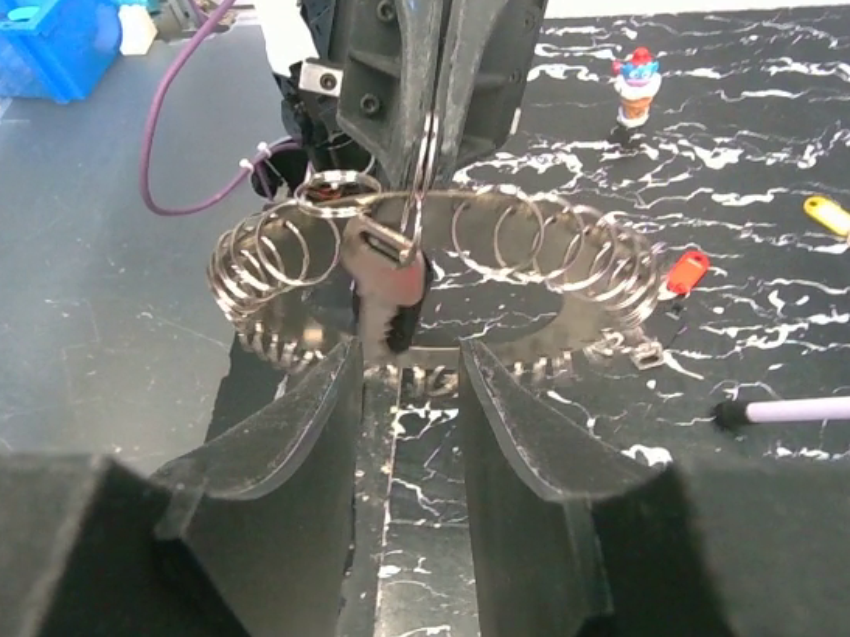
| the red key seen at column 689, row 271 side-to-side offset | 23.3 cm right |
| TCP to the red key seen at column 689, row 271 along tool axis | 25.5 cm |
